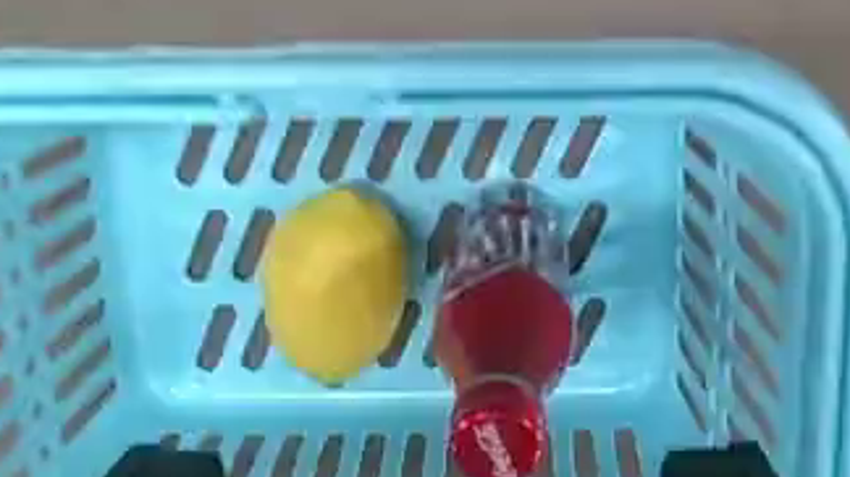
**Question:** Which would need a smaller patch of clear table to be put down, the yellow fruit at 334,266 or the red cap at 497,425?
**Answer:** the red cap

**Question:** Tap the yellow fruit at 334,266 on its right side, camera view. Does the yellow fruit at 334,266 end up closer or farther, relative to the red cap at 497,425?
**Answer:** farther

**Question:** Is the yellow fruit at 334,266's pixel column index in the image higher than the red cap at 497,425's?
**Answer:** no

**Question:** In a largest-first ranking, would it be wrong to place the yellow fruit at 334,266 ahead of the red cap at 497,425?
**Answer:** no

